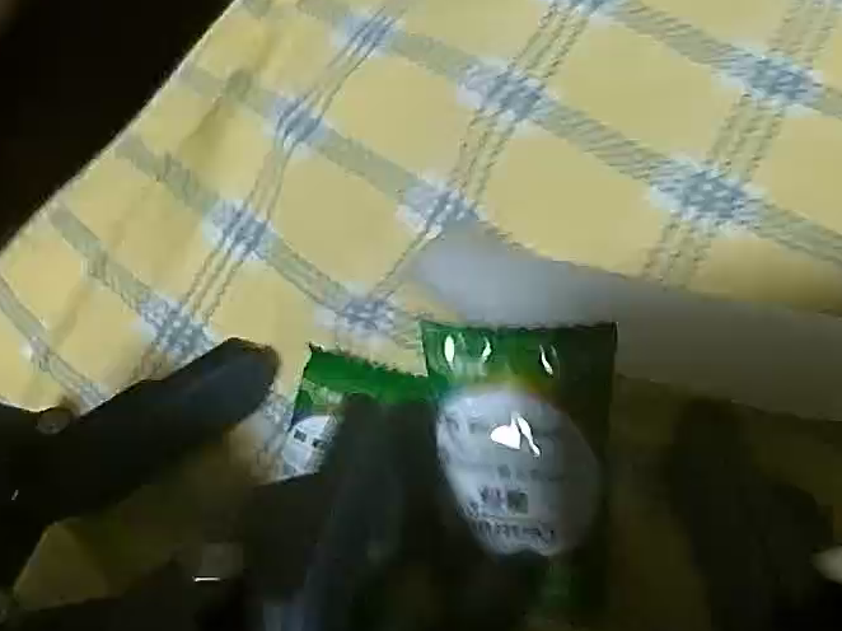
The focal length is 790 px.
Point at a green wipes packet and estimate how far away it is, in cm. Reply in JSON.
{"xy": [523, 401], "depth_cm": 12.4}
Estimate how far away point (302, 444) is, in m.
0.140
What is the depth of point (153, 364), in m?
0.166
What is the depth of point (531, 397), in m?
0.125
